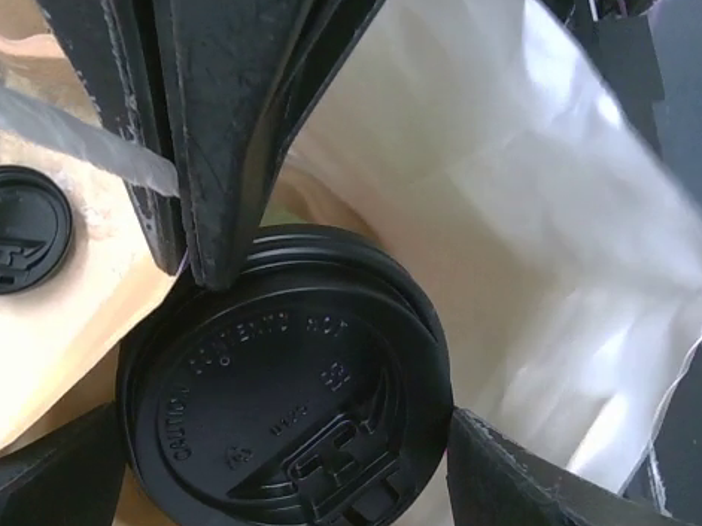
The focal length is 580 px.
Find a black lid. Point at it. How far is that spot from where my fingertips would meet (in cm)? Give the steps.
Where the fingertips would meet: at (284, 421), depth: about 14.8 cm
Black lid: at (3, 222), depth: about 40.2 cm
Forward = object depth - fingertip depth = 40.2 - 14.8 = 25.4 cm
Right of the fingertips: about -21.0 cm
Down from the fingertips: about -9.6 cm
Distance = sqrt(forward^2 + right^2 + down^2) = sqrt(25.4^2 + (-21.0)^2 + (-9.6)^2) = 34.3 cm
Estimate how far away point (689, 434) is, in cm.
39.0
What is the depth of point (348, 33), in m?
0.096
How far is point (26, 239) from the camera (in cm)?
40.0
